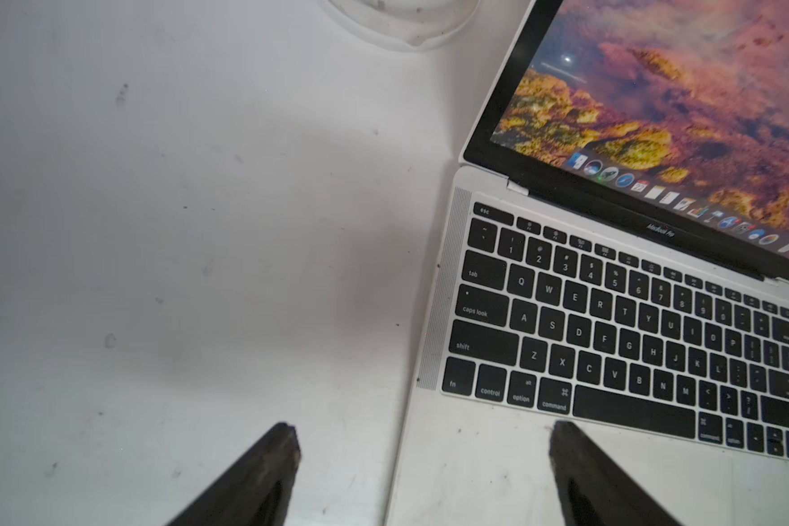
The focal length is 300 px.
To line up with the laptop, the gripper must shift right.
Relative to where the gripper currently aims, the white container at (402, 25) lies 1 in to the left and 5 in up.
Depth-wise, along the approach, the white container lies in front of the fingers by 6 in.
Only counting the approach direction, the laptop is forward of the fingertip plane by 5 in.
